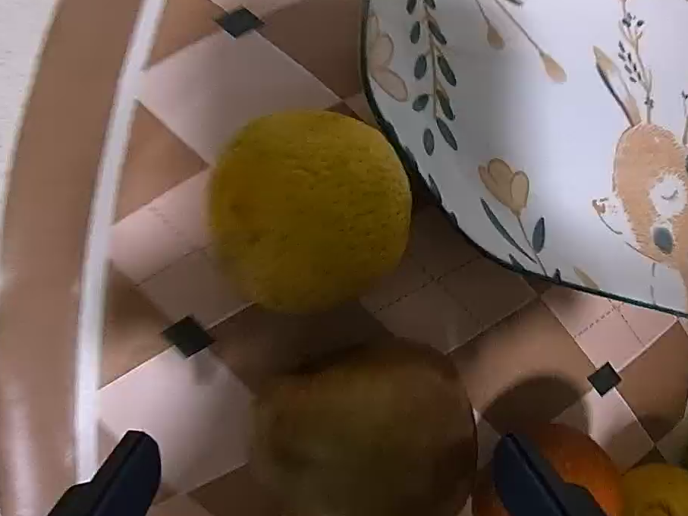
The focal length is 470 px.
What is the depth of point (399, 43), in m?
0.14
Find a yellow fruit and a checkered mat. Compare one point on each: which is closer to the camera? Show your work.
Yellow fruit: at (310, 209), depth: about 10.6 cm
Checkered mat: at (246, 19), depth: about 15.3 cm
Comparison: 10.6 < 15.3
Answer: yellow fruit
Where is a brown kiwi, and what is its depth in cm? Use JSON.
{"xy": [367, 444], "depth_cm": 10.9}
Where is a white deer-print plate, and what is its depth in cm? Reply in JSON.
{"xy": [587, 95], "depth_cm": 15.6}
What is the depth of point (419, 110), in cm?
14.4
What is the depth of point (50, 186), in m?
0.15
